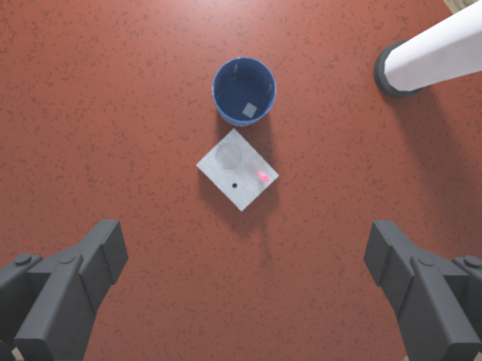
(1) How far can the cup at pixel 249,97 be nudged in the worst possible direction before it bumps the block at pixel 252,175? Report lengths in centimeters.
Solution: 0.6 cm.
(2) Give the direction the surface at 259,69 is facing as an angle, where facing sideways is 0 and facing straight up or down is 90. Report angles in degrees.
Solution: 1°.
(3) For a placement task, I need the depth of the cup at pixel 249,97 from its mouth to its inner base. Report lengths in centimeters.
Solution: 8.0 cm.
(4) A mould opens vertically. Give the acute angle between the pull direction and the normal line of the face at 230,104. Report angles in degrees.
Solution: 0°.
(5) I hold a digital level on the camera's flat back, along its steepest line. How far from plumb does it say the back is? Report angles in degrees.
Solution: 84°.
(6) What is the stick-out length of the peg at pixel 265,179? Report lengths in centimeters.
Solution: 6.8 cm.
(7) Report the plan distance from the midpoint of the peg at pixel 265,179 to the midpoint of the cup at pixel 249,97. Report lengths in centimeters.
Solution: 12.5 cm.
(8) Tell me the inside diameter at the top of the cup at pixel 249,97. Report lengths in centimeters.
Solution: 8.5 cm.
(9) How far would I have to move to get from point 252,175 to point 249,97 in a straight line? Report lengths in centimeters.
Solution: 13.1 cm.
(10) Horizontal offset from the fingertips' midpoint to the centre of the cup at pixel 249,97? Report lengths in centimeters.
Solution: 12.4 cm.
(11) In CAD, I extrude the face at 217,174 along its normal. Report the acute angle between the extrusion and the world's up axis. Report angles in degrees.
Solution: 0°.
